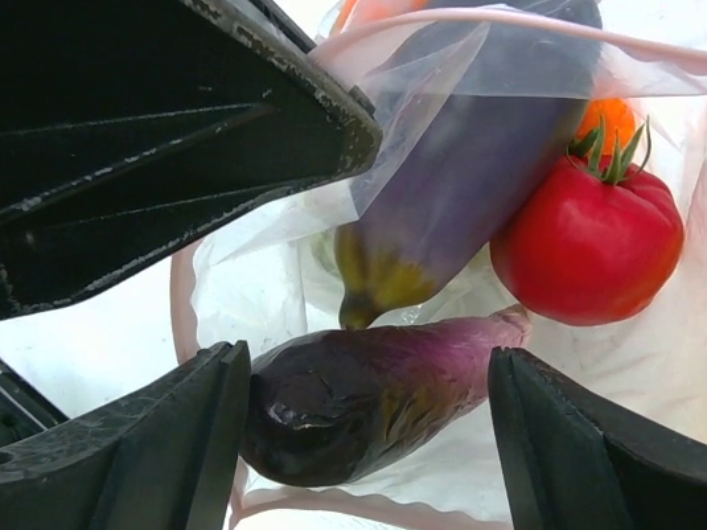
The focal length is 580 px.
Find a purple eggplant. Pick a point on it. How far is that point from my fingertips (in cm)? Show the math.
Where the fingertips would meet: at (367, 355), depth ≈ 14.9 cm
Purple eggplant: at (357, 391), depth ≈ 14.7 cm
Forward = object depth − fingertip depth = 14.7 − 14.9 = -0.2 cm
Right of the fingertips ≈ -0.2 cm
Down from the fingertips ≈ 0.9 cm
Straight-line distance = √(forward² + right² + down²) = √((-0.2)² + (-0.2)² + 0.9²) = 0.9 cm
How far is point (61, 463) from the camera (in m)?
0.070
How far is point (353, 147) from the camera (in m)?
0.119
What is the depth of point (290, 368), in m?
0.148
